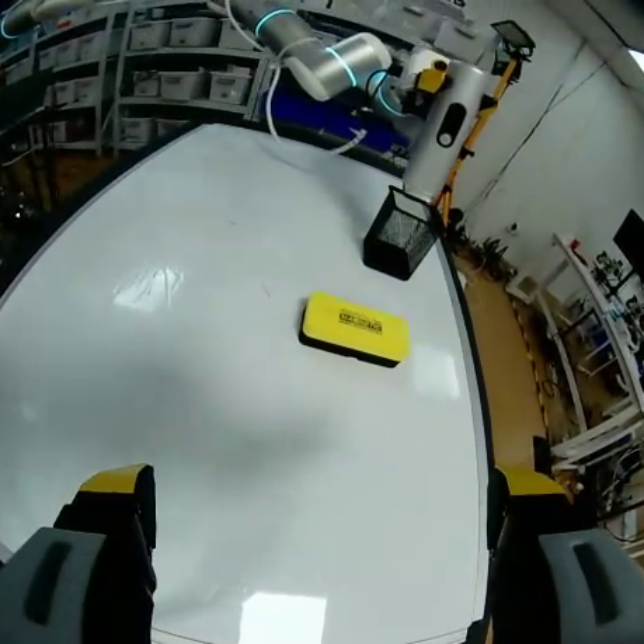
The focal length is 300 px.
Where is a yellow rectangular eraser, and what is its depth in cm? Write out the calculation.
Location: (337, 326)
Edge pixels: (303, 316), (409, 345)
Apparent span = √((409 − 303)² + (345 − 316)²) = 110 px
Actual span ≈ 11.2 cm
Depth = focal length × actual span ÷ apparent span = 300 × 11.2 ÷ 110 = 30.5 cm
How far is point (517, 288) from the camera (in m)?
2.232
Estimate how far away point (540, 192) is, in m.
1.928
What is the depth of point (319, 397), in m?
0.260
